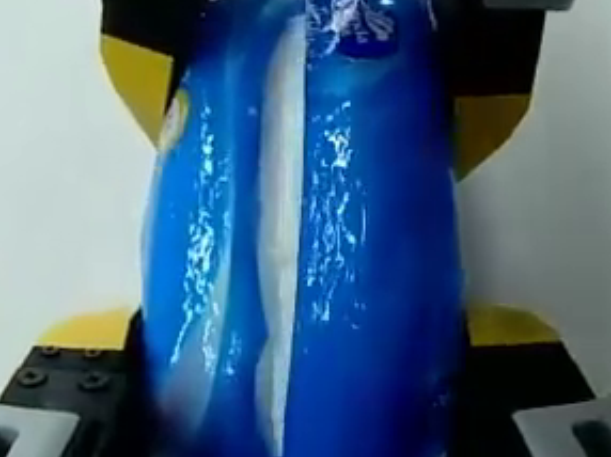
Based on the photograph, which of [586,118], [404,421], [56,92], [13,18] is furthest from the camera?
[13,18]

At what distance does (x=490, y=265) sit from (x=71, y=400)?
13.4cm

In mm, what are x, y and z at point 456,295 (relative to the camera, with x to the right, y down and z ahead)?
(32, 16, 94)

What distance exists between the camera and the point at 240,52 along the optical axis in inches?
3.97

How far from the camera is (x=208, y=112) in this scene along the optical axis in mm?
100

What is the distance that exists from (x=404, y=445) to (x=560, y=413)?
31 millimetres

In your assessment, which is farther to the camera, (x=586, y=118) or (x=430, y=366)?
(x=586, y=118)

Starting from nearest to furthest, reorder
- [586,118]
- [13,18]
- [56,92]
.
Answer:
[586,118], [56,92], [13,18]

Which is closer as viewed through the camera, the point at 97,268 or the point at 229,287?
the point at 229,287

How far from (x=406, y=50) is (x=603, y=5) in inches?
6.89

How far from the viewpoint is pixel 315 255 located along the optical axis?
3.49 inches

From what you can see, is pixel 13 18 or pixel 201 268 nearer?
pixel 201 268

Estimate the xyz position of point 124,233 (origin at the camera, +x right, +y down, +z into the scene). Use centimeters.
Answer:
(-7.5, 0.5, 18.1)

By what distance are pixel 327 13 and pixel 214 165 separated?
0.152ft

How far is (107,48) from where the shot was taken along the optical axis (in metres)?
0.096

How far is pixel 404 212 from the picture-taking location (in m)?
0.090

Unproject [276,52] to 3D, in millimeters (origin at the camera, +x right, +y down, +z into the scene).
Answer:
(-7, -41, 101)

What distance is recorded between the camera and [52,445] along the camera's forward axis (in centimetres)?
5.8

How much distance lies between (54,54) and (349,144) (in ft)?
0.778

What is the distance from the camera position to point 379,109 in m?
0.094

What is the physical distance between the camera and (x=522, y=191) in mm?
159

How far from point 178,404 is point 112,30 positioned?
85 mm

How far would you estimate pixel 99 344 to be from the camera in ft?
0.294
